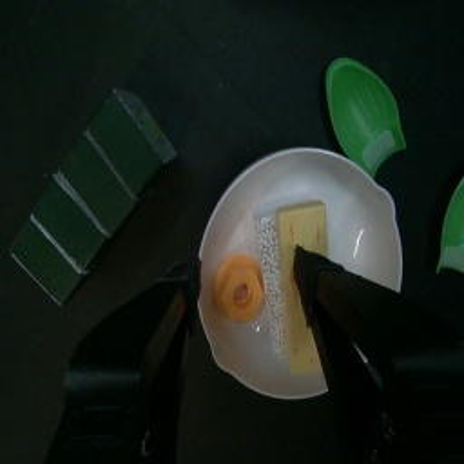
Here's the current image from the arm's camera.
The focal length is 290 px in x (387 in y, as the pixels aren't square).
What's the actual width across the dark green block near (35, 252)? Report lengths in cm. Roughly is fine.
2 centimeters
